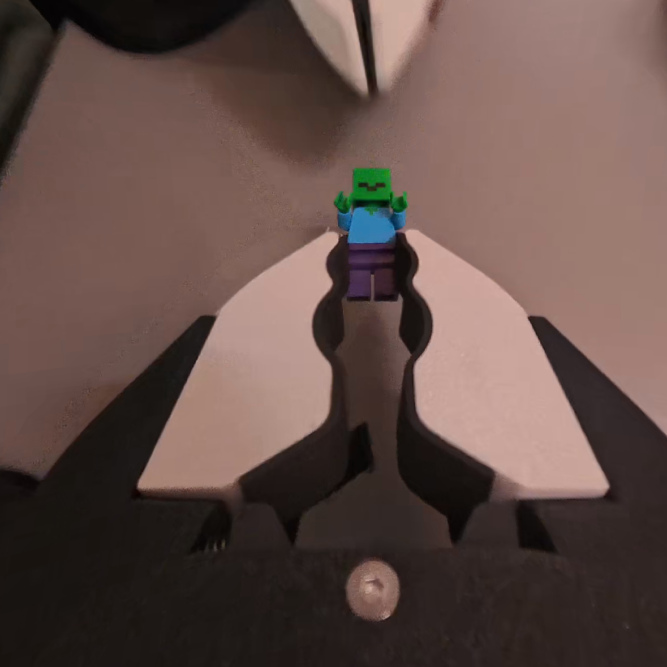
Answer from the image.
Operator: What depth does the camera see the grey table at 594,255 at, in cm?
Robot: Its depth is about 16.6 cm.
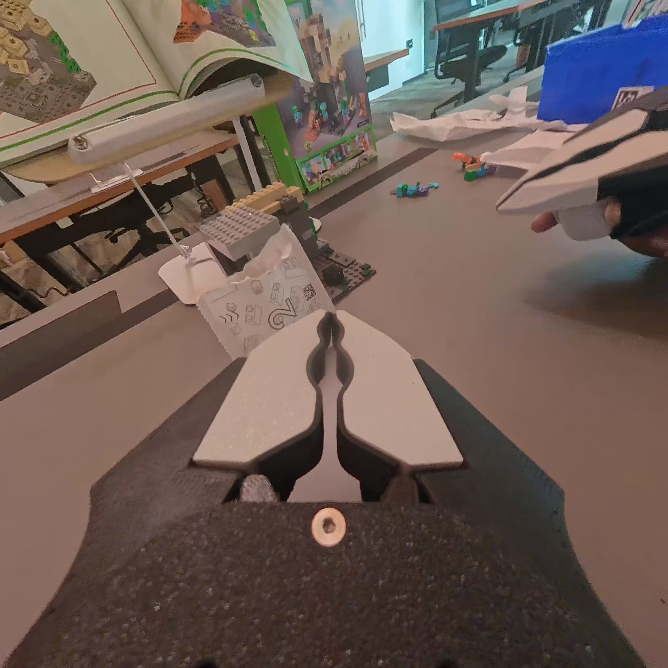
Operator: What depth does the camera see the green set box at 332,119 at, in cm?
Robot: Its depth is about 48.4 cm.
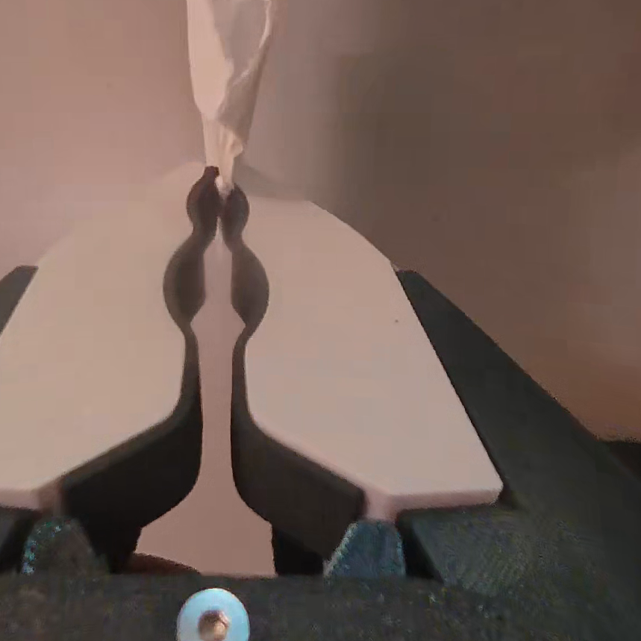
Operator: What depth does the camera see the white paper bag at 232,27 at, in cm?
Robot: Its depth is about 10.2 cm.
